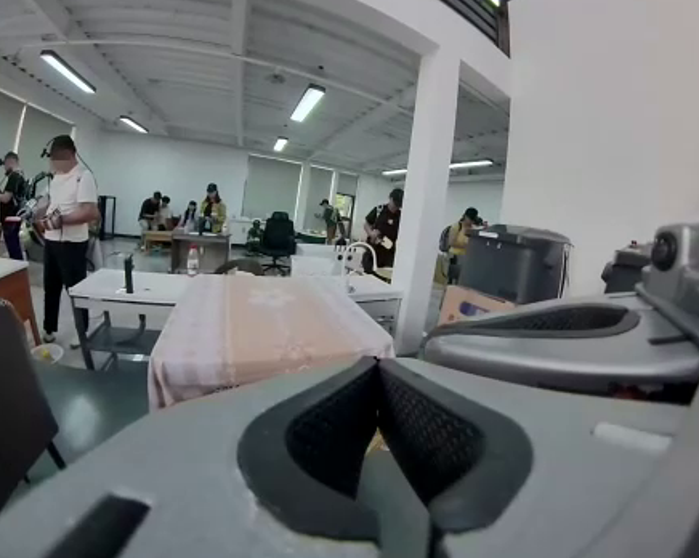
- What depth would a depth sensor at the camera report for the spot at pixel (547, 100) (metres)? Return JSON.
- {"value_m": 1.27}
- What depth would a depth sensor at the camera report for the spot at pixel (428, 222) (metres)? Return JSON.
- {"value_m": 1.59}
- What depth would a depth sensor at the camera report for the spot at pixel (331, 190) (metres)? Return JSON.
- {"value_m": 4.88}
